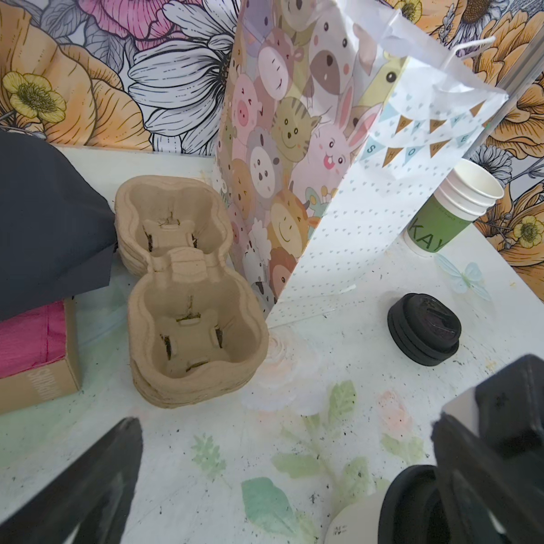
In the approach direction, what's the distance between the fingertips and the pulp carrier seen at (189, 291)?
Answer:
About 17.4 centimetres.
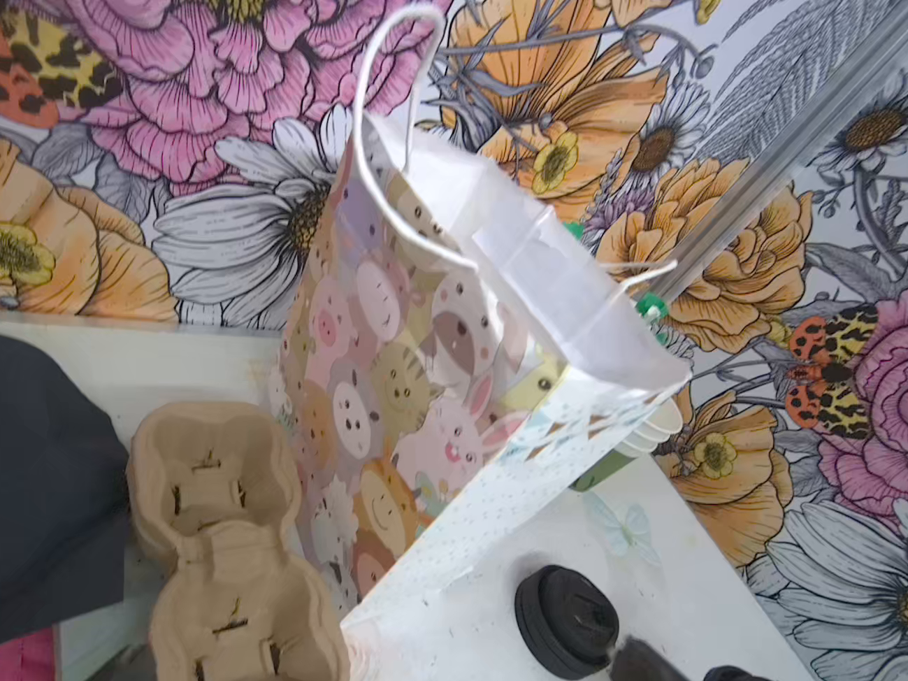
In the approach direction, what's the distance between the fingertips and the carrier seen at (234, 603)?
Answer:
About 14.9 centimetres.
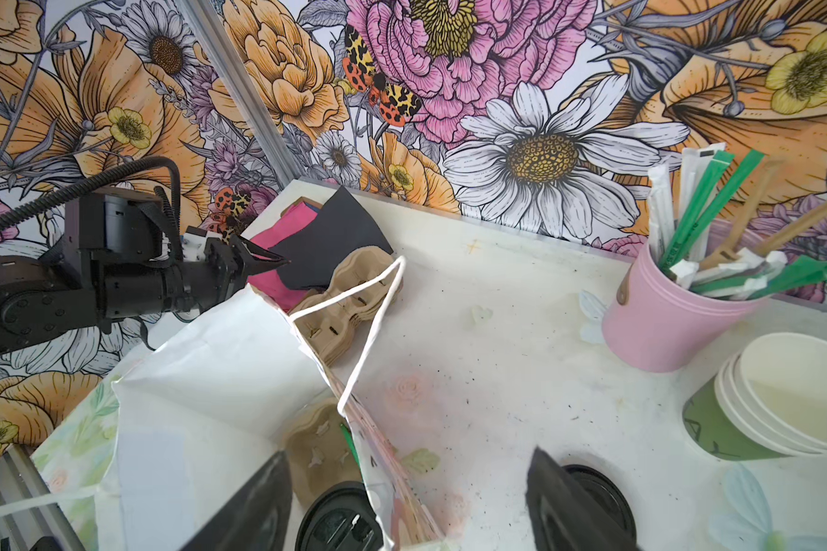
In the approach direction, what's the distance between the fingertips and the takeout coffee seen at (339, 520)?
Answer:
About 8.7 centimetres.
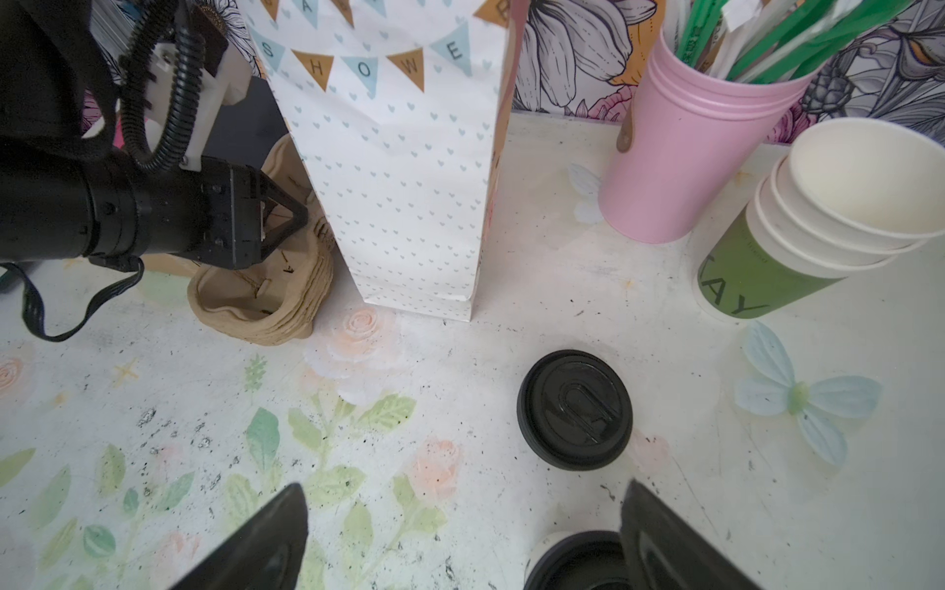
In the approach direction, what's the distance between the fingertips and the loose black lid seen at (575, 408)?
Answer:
About 13.5 centimetres.
